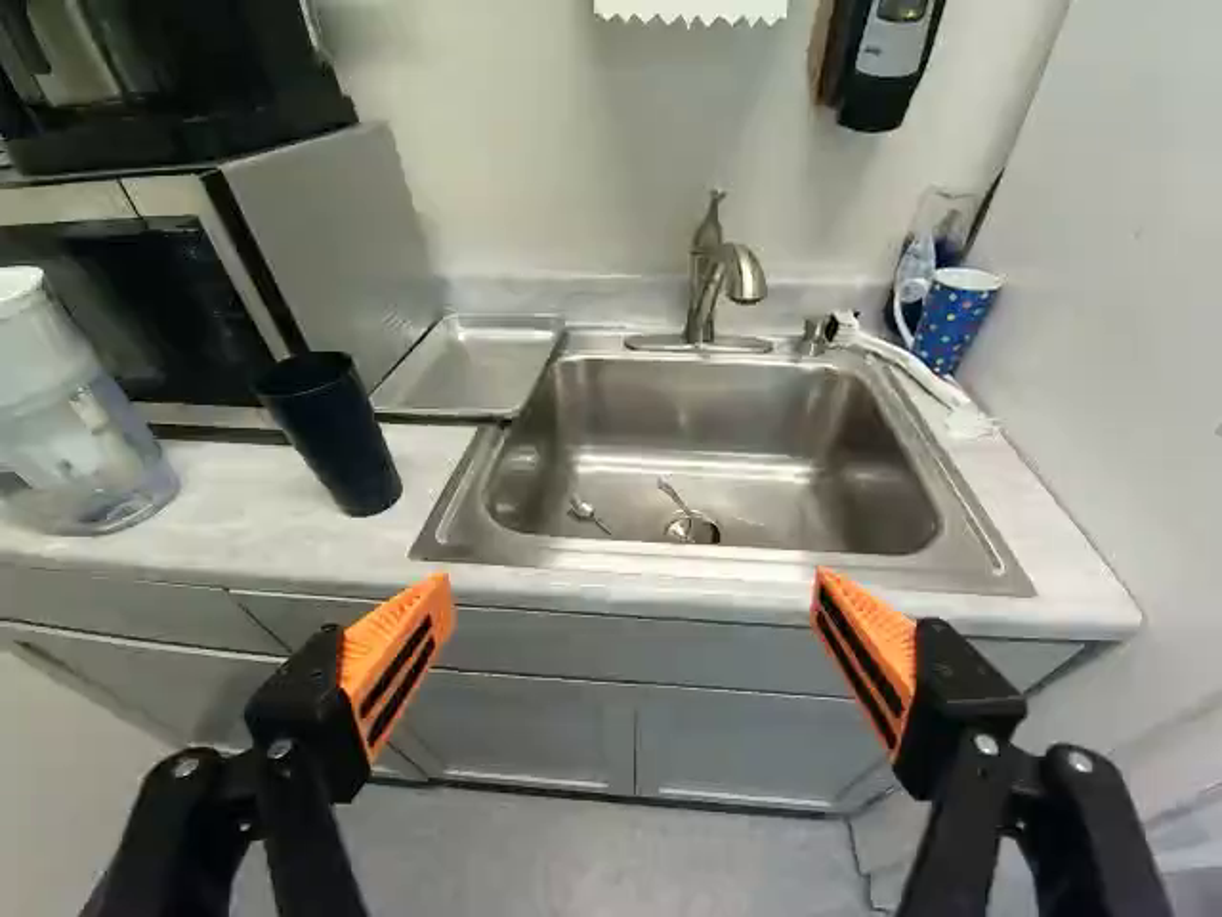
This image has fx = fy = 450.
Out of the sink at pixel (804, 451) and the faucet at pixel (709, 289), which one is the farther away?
The sink.
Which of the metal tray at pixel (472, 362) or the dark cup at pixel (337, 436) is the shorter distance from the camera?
The dark cup.
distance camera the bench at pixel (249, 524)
Roughly 485 millimeters.
